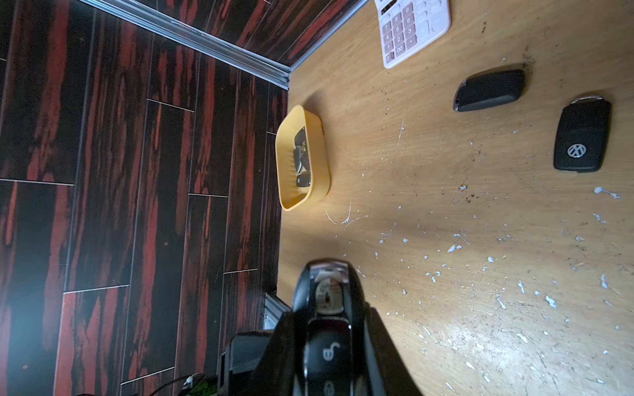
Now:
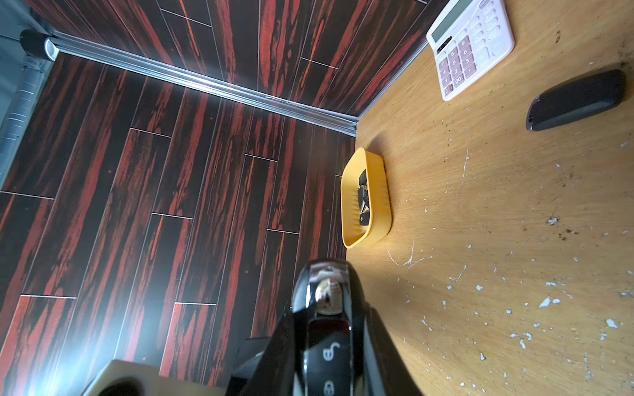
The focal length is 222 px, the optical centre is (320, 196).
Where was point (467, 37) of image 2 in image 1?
[411, 4]
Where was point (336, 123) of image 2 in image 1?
[265, 71]
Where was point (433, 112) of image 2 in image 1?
[373, 77]
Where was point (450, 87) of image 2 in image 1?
[391, 55]
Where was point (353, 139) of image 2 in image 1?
[285, 92]
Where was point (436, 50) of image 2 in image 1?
[380, 11]
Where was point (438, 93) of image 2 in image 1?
[379, 58]
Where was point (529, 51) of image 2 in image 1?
[460, 35]
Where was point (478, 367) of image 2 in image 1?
[400, 299]
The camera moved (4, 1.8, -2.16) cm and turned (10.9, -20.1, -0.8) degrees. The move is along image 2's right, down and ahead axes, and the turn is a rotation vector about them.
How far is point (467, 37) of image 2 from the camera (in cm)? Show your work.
Same point in image 1: (411, 4)
Lens distortion: small, but non-square pixels can throw off triangulation
Estimated depth ≈ 36.4 cm
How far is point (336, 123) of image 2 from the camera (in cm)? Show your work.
Same point in image 1: (265, 71)
Lens distortion: small, but non-square pixels can throw off triangulation
Estimated depth ≈ 86.8 cm
